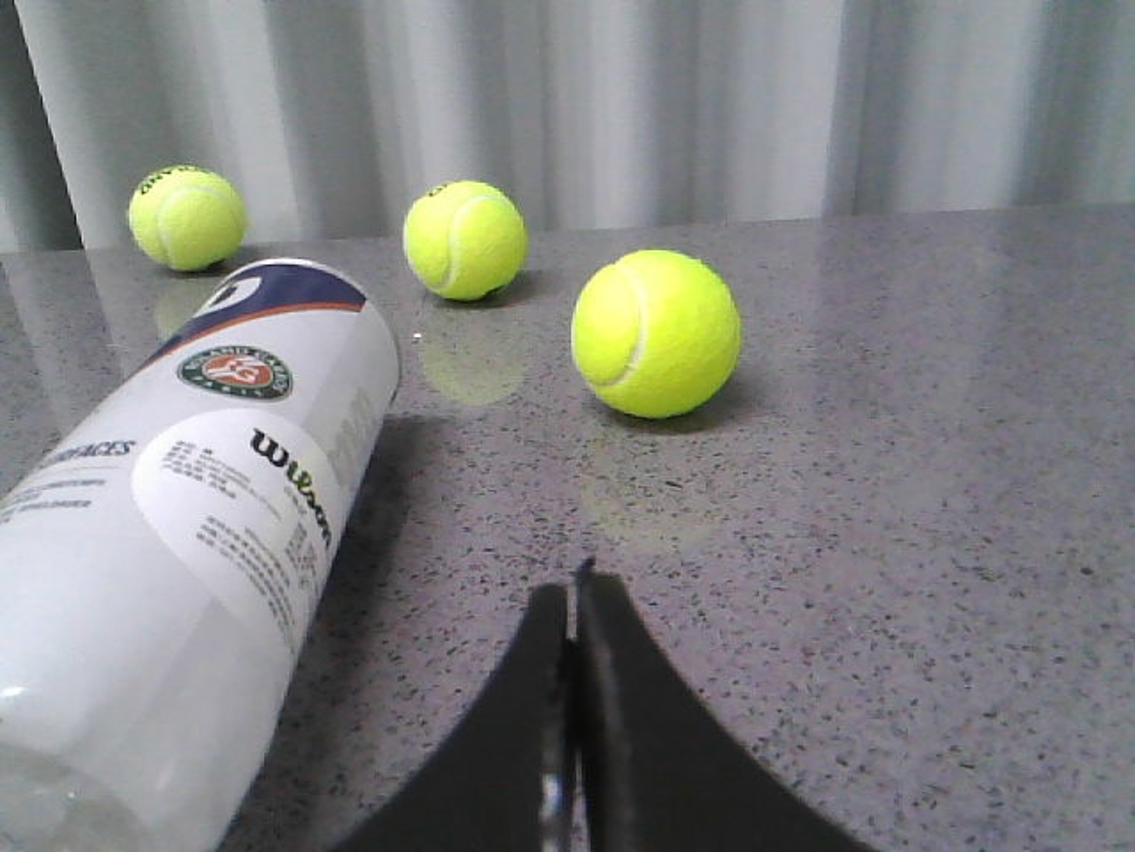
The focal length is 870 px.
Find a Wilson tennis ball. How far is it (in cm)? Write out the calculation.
Position in the image: (187, 213)
Endpoints: (137, 241), (236, 191)
Apparent size = √((236 − 137)² + (241 − 191)²) = 111 px
Physical size ≈ 6.7 cm
Depth = focal length × physical size ÷ apparent size = 870 × 6.7 ÷ 111 = 52.5 cm
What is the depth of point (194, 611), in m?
0.164
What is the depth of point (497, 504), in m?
0.299
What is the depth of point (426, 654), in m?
0.235
